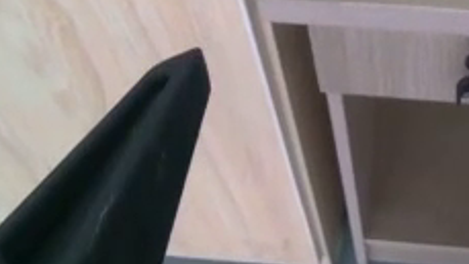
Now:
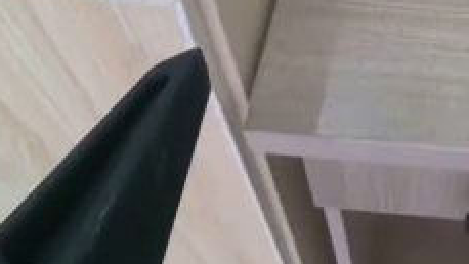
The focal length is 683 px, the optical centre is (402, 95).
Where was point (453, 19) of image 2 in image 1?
out of view
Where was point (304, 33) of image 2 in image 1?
out of view
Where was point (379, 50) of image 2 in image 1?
out of view
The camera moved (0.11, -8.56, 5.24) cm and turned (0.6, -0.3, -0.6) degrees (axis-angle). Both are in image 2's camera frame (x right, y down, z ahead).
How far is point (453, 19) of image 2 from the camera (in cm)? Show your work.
In image 1: out of view, so can't triangulate
Depth: about 46.7 cm
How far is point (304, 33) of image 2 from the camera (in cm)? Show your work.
In image 1: out of view, so can't triangulate
Depth: about 45.6 cm
